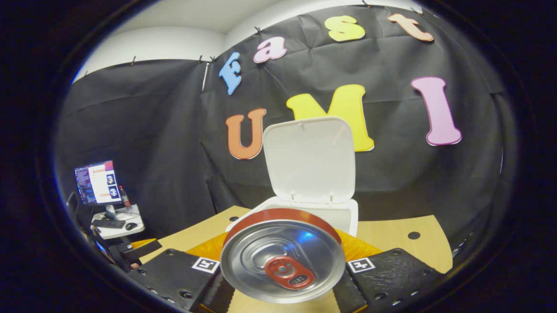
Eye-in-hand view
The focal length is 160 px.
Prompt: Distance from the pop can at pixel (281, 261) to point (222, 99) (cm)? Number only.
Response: 110.9

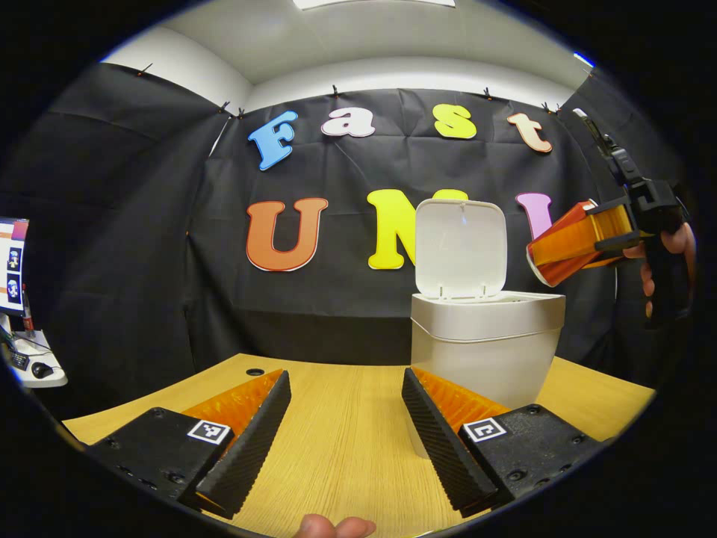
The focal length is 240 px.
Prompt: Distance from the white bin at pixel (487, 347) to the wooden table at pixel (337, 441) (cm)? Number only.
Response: 27.7

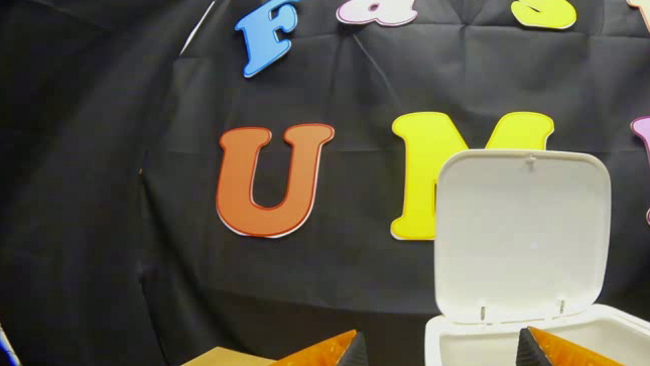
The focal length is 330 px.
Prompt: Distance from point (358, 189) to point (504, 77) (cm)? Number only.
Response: 41.0

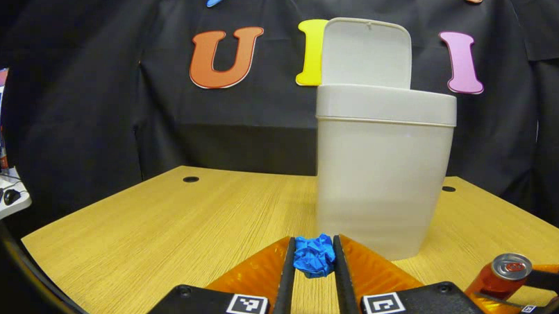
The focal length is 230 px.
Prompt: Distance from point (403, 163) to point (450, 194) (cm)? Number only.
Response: 43.5

